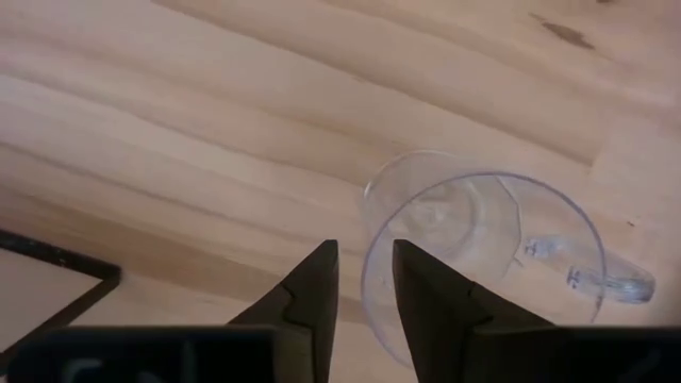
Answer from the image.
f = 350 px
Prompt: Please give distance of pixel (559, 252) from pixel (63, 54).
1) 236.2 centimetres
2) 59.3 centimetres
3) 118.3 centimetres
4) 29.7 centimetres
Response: 4

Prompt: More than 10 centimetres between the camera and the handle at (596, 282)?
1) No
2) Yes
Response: 2

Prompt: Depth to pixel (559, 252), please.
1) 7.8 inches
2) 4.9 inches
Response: 1

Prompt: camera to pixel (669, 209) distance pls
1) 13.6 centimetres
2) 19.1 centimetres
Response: 2

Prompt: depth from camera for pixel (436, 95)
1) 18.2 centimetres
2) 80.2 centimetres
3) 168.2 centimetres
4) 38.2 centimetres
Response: 1

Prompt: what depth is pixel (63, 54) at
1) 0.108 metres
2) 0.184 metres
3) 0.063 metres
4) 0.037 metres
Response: 2

